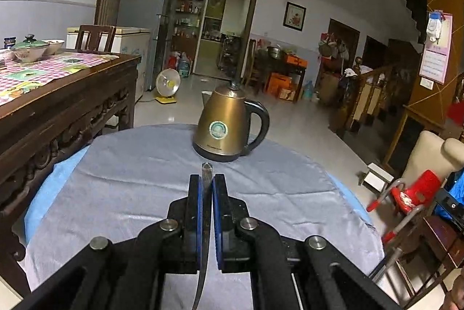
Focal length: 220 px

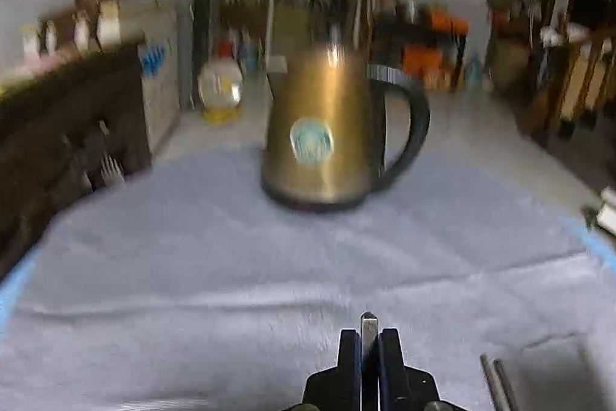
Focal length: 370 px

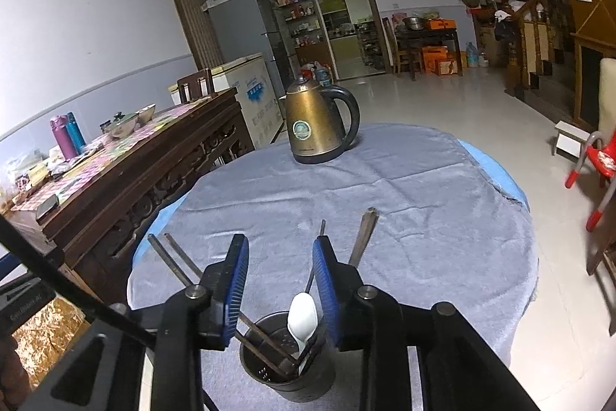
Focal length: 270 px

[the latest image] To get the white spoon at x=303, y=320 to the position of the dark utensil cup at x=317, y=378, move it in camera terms 0.014 metres right, 0.056 metres down and 0.023 metres back.
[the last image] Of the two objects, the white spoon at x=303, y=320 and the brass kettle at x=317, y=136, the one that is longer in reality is the brass kettle.
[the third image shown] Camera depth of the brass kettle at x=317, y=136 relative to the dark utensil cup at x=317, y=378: farther.
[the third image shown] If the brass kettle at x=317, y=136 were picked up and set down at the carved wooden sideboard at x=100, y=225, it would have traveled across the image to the left.
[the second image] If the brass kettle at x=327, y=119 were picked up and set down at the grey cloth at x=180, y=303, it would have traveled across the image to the left.
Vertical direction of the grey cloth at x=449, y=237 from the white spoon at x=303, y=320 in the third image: up
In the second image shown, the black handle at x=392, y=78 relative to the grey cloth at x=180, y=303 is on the right.
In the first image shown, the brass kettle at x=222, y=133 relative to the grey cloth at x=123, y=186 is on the right.
